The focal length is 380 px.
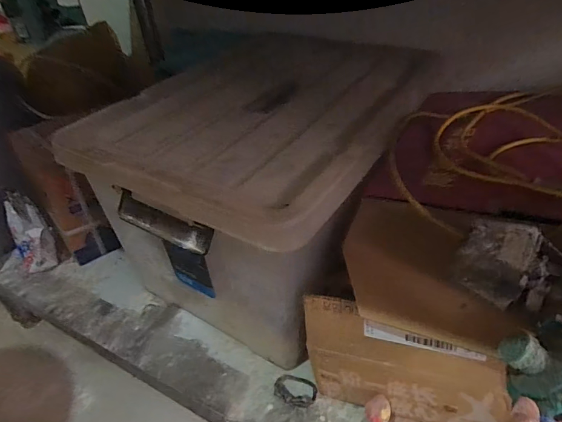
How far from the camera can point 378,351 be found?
464 millimetres

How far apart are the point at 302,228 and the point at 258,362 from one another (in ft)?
1.08

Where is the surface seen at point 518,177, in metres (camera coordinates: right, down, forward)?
(0.305, -0.043, 0.490)

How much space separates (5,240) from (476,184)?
3.486 feet

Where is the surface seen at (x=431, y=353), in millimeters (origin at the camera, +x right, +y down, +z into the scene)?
(169, 160, 430)

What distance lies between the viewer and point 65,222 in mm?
816

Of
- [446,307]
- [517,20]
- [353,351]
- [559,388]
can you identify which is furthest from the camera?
[517,20]

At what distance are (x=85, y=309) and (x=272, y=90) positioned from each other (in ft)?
1.82

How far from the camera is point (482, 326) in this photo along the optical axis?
0.39 metres

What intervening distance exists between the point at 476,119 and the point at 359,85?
0.21 meters

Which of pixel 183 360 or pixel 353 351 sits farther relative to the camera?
pixel 183 360

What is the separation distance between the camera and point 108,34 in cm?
122.0

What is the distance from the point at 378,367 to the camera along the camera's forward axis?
0.47 metres

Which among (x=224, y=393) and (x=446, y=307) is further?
(x=224, y=393)

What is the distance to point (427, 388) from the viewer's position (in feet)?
1.48

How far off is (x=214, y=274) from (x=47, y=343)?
0.60 m

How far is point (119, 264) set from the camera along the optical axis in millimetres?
841

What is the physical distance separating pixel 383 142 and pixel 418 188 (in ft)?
0.27

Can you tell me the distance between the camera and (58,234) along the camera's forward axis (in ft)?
2.88

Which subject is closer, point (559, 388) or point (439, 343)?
point (559, 388)

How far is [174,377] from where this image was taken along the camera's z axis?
2.010 ft

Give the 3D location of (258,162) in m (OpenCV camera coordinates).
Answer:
(-0.027, -0.058, 0.465)

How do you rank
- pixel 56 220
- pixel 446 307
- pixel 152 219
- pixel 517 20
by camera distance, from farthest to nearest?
pixel 56 220, pixel 517 20, pixel 152 219, pixel 446 307
